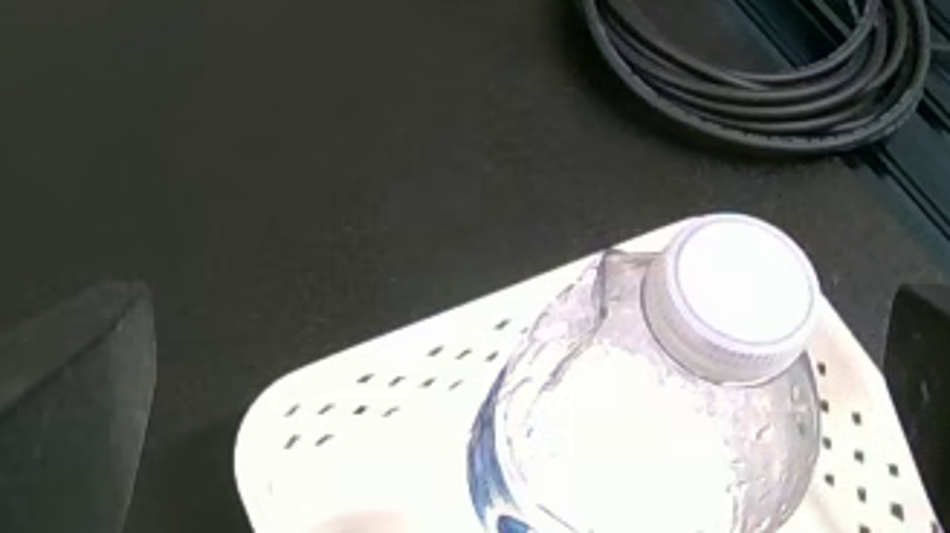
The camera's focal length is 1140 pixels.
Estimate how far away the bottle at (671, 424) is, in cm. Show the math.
Real size ≈ 6.1 cm
Endpoints: (552, 304), (775, 528)
Size in the image = sqrt((775 - 552)^2 + (528 - 304)^2) = 316 px
Depth = focal length * real size / size in the image = 1140 * 6.1 / 316 = 22.0 cm
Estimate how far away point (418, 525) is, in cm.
35.3
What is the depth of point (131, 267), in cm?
39.5
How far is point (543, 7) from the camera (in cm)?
50.1
